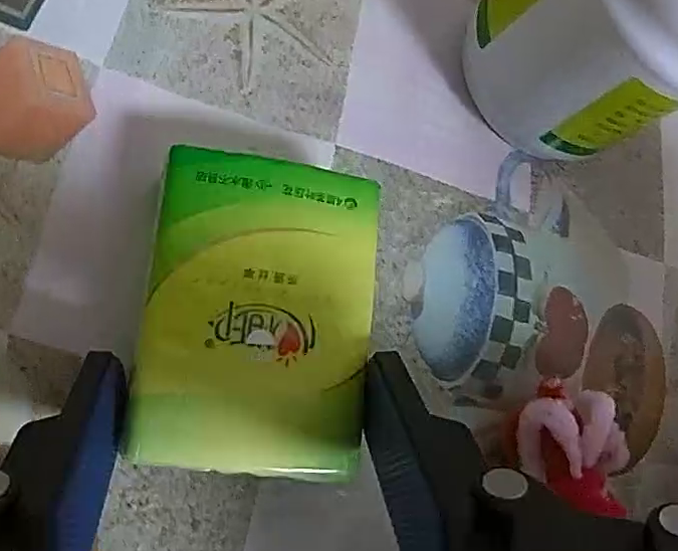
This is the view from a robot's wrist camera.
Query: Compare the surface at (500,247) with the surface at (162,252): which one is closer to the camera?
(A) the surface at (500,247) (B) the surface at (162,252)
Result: (B) the surface at (162,252)
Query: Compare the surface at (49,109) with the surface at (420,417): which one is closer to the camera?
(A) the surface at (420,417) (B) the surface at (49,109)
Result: (A) the surface at (420,417)
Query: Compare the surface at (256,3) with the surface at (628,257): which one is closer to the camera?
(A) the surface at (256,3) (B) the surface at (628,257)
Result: (A) the surface at (256,3)
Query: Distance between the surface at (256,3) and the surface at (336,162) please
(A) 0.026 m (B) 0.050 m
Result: (B) 0.050 m
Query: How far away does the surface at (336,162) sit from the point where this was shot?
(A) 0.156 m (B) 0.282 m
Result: (A) 0.156 m
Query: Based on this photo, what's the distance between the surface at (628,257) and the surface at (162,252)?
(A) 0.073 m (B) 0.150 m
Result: (B) 0.150 m
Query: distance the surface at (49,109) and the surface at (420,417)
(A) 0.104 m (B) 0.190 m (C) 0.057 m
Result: (A) 0.104 m
